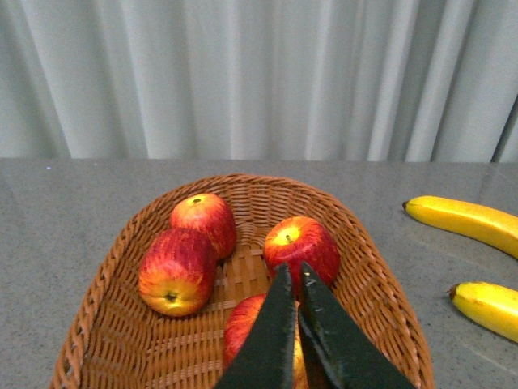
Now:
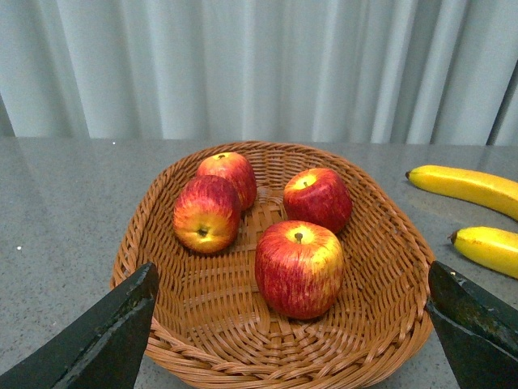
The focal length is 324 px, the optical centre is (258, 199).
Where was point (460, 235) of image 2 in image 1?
[459, 292]
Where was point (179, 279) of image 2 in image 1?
[143, 354]
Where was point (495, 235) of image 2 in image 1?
[498, 295]
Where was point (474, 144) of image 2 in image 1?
[478, 161]
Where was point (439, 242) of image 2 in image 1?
[436, 294]
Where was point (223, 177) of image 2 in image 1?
[196, 229]
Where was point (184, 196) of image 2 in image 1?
[149, 258]
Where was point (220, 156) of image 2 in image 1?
[195, 201]
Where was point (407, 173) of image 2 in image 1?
[404, 204]
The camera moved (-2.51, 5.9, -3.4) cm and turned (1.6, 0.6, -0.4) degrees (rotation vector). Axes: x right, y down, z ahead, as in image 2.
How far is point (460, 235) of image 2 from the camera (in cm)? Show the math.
Match in image 1: (459, 292)
Lens distortion: small
With the camera's turn undone = (459, 292) rotated by (-1.6, -0.6, 0.4) degrees = (455, 303)
Disparity in y = 303 - 235 = 68 px
Pixels from centre = 303 - 199 = 104 px
Depth = (focal length · move down - pixels from centre · move ahead) / disparity = (324 · 5.9 - 104 · (-3.4)) / 68 = (1911.6 - (-353.6)) / 68 = 2265.2 / 68 = 33.3 cm
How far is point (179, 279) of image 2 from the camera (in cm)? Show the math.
Match in image 1: (143, 354)
Lens distortion: small
With the camera's turn undone = (143, 354) rotated by (-1.6, -0.6, 0.4) degrees = (136, 365)
Disparity in y = 365 - 279 = 86 px
Pixels from centre = 365 - 199 = 166 px
Depth = (focal length · move down - pixels from centre · move ahead) / disparity = (324 · 5.9 - 166 · (-3.4)) / 86 = (1911.6 - (-564.4)) / 86 = 2476 / 86 = 28.8 cm
